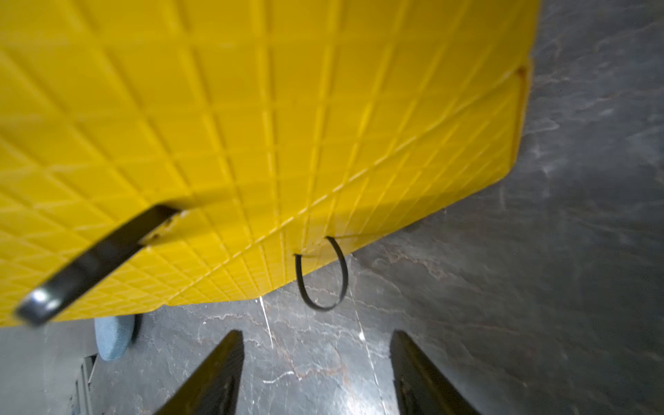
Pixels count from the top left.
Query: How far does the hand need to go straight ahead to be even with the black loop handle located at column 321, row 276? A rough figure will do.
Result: 6 centimeters
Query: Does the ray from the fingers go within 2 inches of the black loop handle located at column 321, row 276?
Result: yep
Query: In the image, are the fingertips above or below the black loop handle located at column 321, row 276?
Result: below
